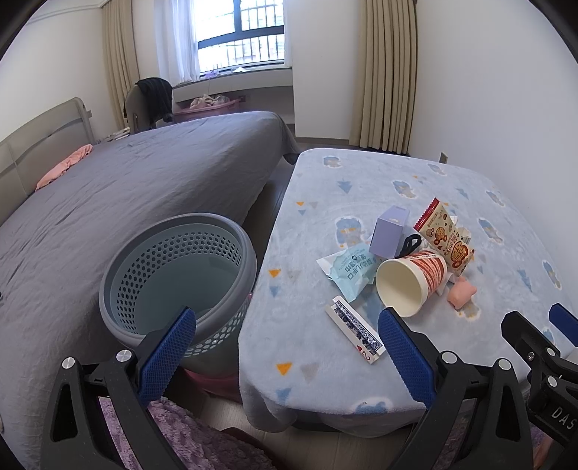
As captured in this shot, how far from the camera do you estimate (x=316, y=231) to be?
373 mm

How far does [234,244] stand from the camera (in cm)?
37.4

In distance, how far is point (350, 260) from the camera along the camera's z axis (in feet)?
0.89

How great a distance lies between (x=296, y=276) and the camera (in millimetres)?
301

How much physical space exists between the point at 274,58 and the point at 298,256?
2890 millimetres

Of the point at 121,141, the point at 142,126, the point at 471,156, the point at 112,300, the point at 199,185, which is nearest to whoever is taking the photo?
the point at 112,300

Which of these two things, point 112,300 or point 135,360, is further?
point 112,300

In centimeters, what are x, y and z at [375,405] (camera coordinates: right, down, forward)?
(8.6, 16.6, 16.7)

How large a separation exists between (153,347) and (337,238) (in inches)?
12.56

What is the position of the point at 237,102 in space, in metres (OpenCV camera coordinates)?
(-0.566, -1.482, 2.186)

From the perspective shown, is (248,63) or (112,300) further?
(248,63)

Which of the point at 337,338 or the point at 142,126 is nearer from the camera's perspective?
the point at 337,338

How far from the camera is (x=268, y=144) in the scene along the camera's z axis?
985 mm

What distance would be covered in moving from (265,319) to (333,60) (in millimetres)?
2058

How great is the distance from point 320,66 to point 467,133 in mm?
1340

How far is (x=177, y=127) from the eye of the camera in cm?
111.0

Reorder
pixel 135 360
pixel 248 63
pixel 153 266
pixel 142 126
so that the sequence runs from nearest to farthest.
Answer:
1. pixel 135 360
2. pixel 153 266
3. pixel 142 126
4. pixel 248 63

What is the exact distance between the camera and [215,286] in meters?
0.49

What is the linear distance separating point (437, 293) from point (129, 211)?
59.8 centimetres

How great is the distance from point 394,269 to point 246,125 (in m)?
0.88

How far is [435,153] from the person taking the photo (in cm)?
124.7

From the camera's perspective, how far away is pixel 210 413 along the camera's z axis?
1.590ft

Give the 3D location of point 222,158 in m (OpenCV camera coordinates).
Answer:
(-0.208, -0.241, 0.671)
